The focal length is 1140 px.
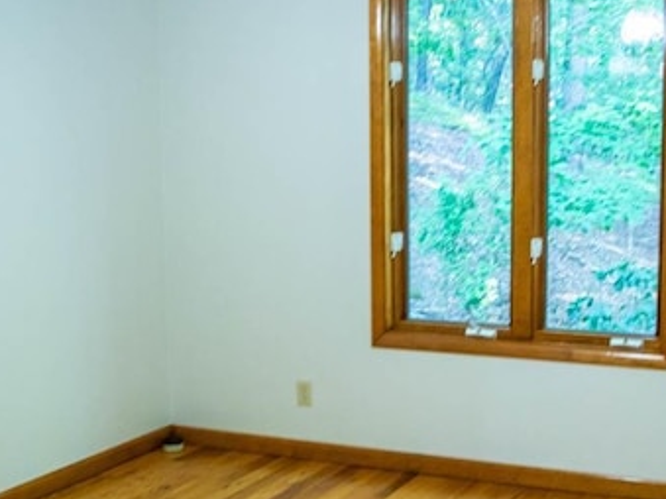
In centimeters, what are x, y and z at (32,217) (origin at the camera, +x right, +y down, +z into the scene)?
(-111, -12, 430)

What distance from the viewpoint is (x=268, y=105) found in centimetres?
474

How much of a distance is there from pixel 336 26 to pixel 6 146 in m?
1.34

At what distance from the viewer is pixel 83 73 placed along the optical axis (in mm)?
4538

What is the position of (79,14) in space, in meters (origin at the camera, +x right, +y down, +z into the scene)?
(-0.96, -0.89, 4.50)

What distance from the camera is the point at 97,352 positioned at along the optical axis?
4.64 meters

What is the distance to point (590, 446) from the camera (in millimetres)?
4243

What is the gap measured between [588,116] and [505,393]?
1101mm

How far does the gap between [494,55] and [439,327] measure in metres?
1.08

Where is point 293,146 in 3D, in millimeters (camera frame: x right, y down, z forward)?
(-157, -417, 4703)

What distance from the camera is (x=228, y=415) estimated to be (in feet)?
16.3

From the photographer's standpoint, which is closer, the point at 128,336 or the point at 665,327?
the point at 665,327

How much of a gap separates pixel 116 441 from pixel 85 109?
4.46 feet

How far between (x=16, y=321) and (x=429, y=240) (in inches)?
63.4

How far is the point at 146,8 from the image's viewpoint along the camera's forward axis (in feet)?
16.0

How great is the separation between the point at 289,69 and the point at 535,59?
3.32 feet

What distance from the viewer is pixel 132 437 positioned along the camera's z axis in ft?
16.0

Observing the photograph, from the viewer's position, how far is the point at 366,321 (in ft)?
15.2

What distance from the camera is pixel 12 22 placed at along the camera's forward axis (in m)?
4.18
